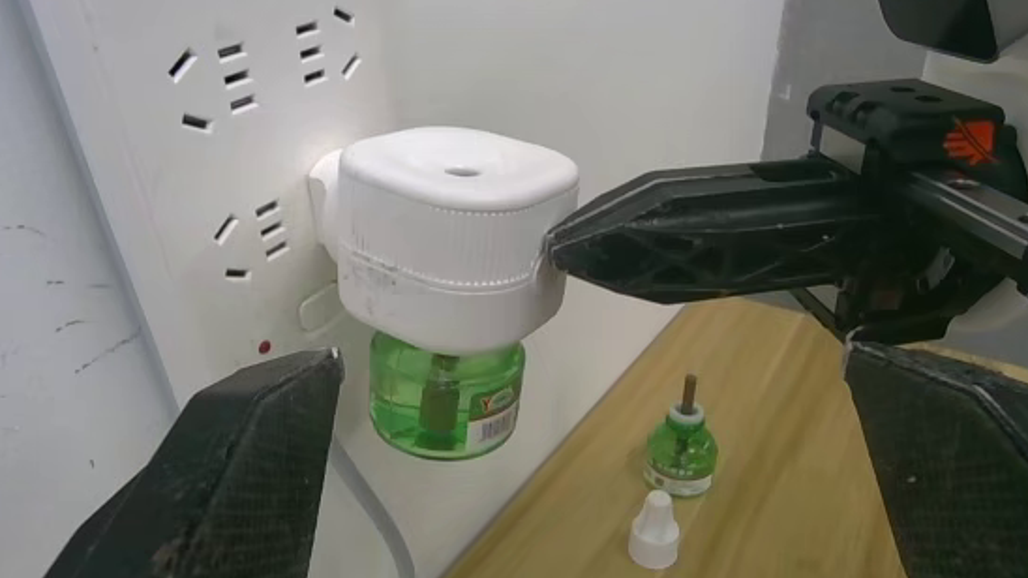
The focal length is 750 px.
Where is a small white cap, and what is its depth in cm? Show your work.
Pixel: (653, 532)
Edge pixels: (632, 525), (680, 535)
Span in pixels = √((680 − 632)² + (535 − 525)²) = 49 px
Physical span ≈ 2.6 cm
Depth = focal length × physical span / span in pixels = 750 × 2.6 / 49 = 39.8 cm
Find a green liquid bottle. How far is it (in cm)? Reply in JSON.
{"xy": [447, 395], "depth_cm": 19.0}
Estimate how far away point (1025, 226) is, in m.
0.142
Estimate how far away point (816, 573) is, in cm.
40.5
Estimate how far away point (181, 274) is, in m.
0.179
